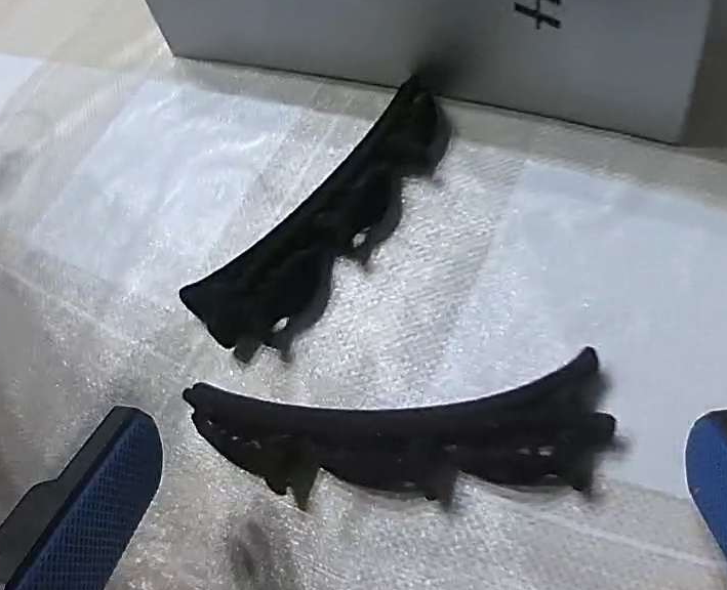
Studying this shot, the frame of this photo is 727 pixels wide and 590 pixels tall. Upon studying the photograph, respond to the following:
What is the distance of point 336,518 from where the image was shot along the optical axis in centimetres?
13.0

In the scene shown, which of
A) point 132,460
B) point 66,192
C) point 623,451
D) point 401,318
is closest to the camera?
point 132,460

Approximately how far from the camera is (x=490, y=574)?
118 millimetres

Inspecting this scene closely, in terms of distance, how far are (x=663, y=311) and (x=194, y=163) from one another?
142mm

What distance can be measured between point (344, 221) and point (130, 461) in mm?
81

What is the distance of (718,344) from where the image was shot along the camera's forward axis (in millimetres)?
129

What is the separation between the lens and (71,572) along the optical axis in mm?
79

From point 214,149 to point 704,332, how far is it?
0.15 meters

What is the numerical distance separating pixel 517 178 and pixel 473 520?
0.292ft

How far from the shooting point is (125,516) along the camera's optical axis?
3.87 inches

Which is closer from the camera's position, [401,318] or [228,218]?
[401,318]

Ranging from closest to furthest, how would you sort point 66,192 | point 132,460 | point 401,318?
point 132,460
point 401,318
point 66,192

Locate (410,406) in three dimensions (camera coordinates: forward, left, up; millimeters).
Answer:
(139, -10, -25)

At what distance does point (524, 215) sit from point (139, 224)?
0.11m

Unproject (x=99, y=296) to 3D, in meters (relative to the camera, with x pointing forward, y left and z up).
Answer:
(0.173, 0.077, -0.002)

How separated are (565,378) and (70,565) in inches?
3.95

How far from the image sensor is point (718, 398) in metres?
0.12

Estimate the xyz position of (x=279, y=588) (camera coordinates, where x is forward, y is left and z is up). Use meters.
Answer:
(0.125, 0.019, -0.063)

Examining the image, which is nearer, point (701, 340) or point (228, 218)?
point (701, 340)

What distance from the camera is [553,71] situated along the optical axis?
154mm

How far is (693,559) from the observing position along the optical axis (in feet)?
0.36

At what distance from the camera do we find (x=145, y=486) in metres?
0.11

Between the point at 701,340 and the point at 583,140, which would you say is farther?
the point at 583,140
